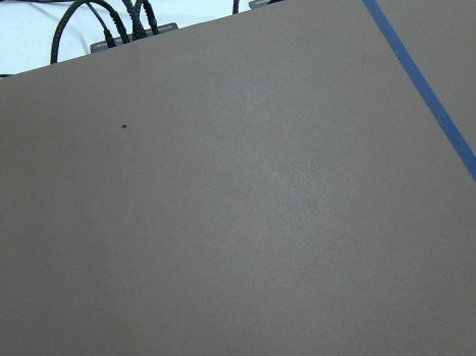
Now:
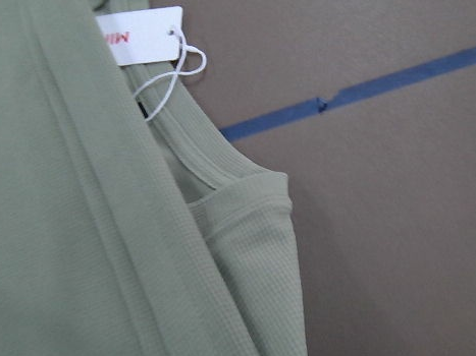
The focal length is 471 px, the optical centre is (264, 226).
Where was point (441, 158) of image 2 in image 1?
out of view
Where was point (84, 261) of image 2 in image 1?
out of view
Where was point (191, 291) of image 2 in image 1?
out of view
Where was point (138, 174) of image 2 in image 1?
out of view
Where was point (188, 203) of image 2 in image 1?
out of view
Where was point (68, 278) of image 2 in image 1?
out of view
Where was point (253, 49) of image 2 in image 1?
out of view
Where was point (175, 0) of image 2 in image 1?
out of view
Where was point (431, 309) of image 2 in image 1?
out of view
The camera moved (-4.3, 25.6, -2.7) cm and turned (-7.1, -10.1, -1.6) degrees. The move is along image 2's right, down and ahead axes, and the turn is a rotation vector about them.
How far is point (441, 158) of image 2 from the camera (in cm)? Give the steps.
In image 1: out of view, so can't triangulate
Depth by eye ≈ 23.3 cm
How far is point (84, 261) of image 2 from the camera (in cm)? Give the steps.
In image 1: out of view, so can't triangulate
Depth by eye ≈ 23.9 cm
